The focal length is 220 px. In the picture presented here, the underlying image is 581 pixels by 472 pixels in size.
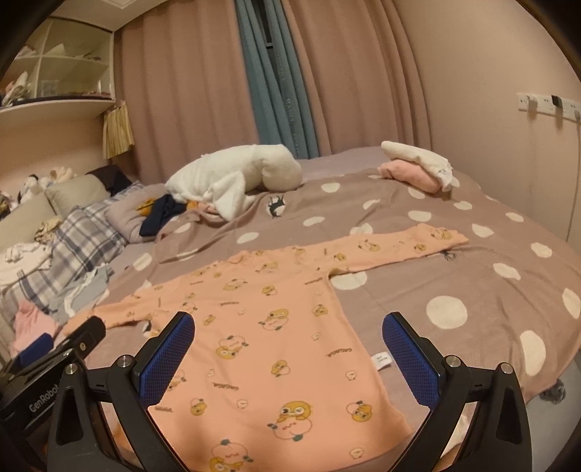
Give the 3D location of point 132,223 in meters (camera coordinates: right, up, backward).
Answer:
(-0.712, 0.119, -0.829)

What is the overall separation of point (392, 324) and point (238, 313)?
0.918ft

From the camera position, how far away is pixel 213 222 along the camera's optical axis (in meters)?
0.731

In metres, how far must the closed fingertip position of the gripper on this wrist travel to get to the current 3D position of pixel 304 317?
0.191

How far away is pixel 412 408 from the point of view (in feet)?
0.518

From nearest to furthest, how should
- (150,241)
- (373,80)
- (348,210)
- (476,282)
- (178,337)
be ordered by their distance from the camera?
(178,337)
(476,282)
(348,210)
(150,241)
(373,80)

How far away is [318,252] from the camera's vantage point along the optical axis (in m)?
0.472

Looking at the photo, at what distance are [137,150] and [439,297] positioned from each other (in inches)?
75.08

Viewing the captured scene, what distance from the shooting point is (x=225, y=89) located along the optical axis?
116.7cm

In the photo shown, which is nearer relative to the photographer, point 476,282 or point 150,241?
point 476,282

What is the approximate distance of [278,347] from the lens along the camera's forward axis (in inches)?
10.64

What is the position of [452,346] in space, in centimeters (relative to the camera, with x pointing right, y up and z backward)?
(19.7, -11.8, -20.1)

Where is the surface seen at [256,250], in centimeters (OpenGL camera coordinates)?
(-8.1, -0.1, -54.6)

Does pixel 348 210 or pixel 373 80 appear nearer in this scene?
pixel 348 210

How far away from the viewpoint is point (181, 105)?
1.189 meters

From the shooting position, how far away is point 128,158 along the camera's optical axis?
4.286 ft

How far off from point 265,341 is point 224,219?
1.732 ft

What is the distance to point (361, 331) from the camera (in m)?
0.267

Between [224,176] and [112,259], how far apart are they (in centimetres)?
59.4

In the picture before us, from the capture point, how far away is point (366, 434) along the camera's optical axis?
0.149m

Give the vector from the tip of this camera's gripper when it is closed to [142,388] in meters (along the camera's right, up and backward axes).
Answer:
(-0.053, -0.012, 0.075)

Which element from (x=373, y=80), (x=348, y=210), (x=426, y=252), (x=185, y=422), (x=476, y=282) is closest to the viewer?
(x=185, y=422)

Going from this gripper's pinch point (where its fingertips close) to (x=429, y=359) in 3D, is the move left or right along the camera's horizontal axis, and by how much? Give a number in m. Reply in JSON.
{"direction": "right", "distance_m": 0.051}

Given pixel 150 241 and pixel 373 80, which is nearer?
pixel 150 241

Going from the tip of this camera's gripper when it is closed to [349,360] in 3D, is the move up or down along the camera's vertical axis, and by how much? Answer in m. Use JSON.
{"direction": "down", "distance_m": 0.091}

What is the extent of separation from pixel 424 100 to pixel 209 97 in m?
1.506

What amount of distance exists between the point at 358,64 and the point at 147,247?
1612 mm
